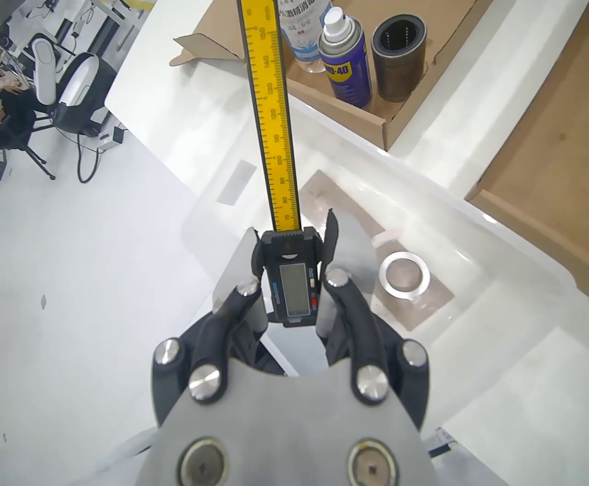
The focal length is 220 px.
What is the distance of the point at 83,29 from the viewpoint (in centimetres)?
236.0

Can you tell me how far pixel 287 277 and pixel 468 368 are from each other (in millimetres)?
232

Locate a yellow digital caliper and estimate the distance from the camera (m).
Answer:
[269, 111], 0.098 m

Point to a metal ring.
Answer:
(404, 274)

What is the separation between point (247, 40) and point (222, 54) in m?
0.288

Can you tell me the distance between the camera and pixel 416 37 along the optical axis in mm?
191

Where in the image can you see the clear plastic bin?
(519, 257)

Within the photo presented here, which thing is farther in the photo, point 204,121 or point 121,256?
point 121,256

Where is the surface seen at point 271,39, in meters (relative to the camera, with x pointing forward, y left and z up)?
(0.084, 0.009, 0.078)

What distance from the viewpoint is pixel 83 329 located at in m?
1.841

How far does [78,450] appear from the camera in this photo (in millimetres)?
1814

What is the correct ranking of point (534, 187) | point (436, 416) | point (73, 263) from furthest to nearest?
point (73, 263)
point (534, 187)
point (436, 416)

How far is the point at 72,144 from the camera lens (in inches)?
88.92

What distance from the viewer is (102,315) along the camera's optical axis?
172.0 cm

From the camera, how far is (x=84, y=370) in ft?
5.899

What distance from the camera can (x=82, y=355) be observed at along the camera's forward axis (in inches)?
71.83

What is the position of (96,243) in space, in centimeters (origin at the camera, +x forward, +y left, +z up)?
(185.2, 173.9, -7.6)

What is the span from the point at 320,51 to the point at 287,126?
0.555 ft

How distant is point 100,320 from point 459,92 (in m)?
2.501

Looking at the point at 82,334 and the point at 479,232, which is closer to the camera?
the point at 479,232
